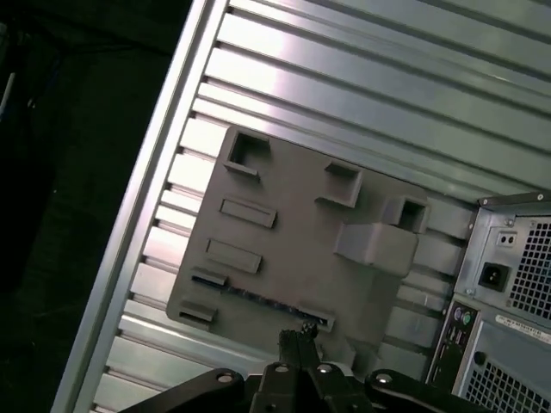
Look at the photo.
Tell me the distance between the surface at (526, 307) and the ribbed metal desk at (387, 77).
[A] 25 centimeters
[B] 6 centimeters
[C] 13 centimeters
[A]
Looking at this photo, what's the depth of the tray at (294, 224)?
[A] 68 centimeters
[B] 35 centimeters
[B]
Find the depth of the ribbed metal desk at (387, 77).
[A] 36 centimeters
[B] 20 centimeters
[A]
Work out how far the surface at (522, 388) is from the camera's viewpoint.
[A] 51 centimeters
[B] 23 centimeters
[B]
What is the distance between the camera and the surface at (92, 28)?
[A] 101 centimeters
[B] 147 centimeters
[A]
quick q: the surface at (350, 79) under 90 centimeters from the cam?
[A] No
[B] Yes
[B]
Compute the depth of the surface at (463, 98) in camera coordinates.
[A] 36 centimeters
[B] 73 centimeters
[A]
